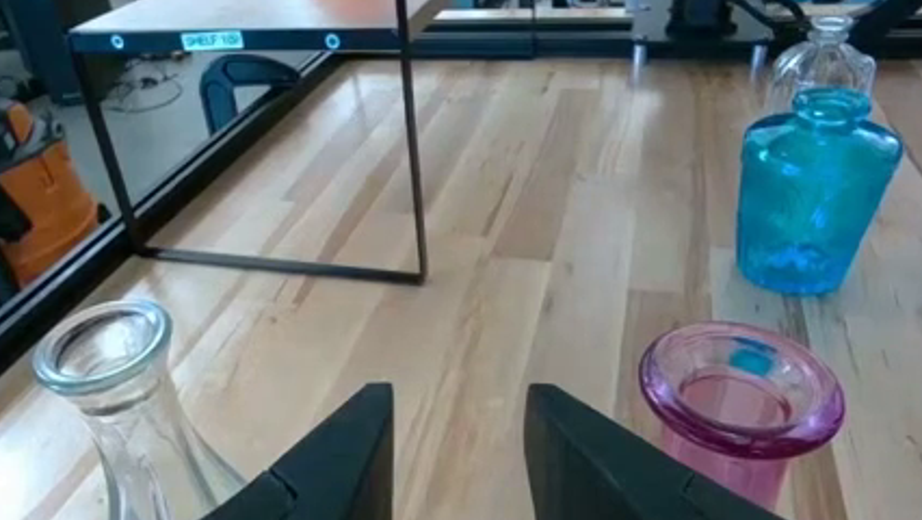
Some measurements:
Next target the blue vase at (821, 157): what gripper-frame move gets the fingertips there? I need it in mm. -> 187 millimeters right; 4 millimeters up; 238 millimeters forward
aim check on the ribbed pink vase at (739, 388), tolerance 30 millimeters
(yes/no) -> no
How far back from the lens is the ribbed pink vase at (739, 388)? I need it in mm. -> ~130 millimeters
